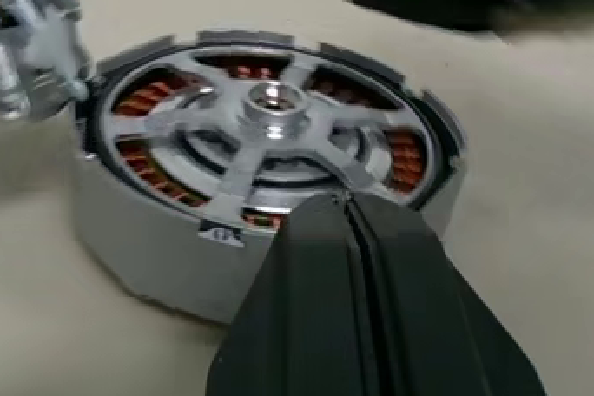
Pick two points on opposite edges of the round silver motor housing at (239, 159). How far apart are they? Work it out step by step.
True span ~ 9.4 cm
Edges: (77, 230), (410, 86)
Span in the image = sqrt((410 - 77)**2 + (230 - 86)**2) = 363 px
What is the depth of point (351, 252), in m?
0.076
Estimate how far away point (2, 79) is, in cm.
13.1
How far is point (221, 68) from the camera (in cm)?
19.0
